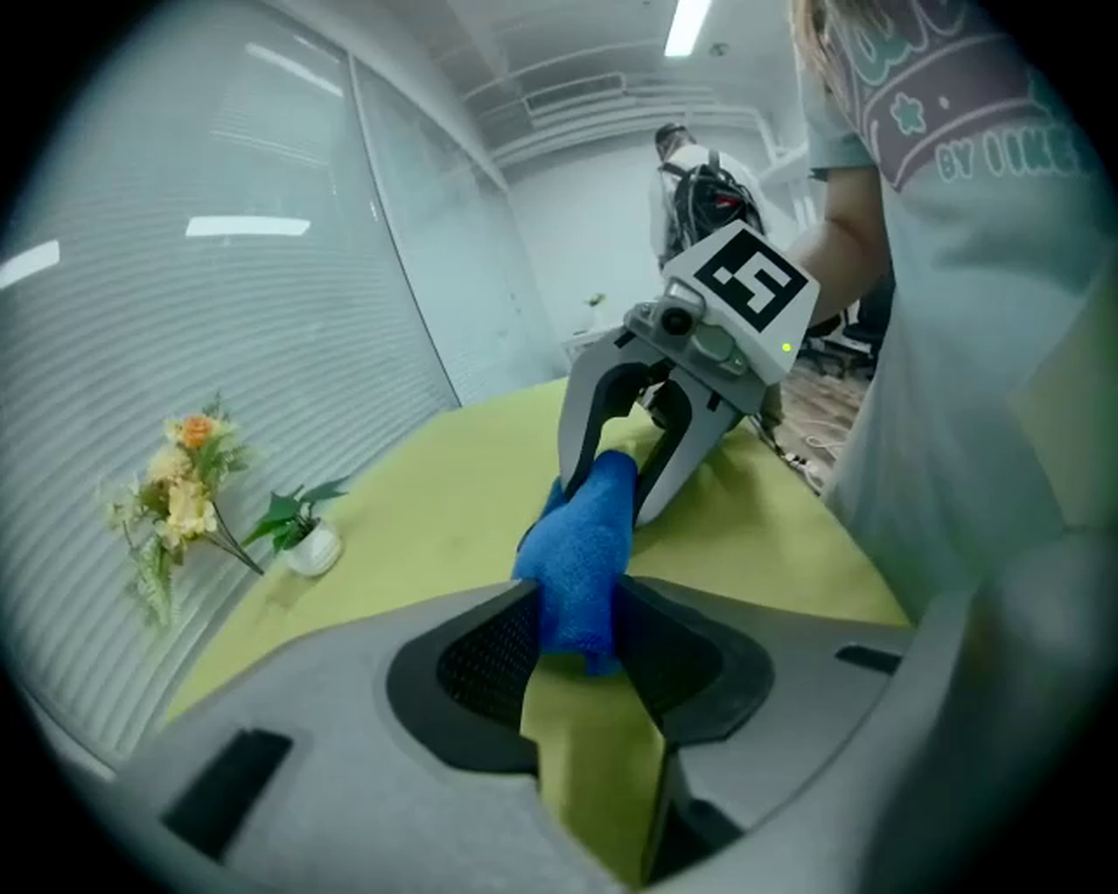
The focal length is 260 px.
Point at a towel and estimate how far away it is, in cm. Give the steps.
Position in the image: (577, 550)
Edge pixels: (520, 550), (625, 565)
Size in the image = sqrt((625 - 520)**2 + (565 - 550)**2) = 106 px
Real size ~ 4.8 cm
Distance from the camera = focal length * real size / size in the image = 260 * 4.8 / 106 = 11.8 cm
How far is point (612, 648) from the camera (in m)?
0.089
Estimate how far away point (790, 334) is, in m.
0.112
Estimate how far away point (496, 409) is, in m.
0.532
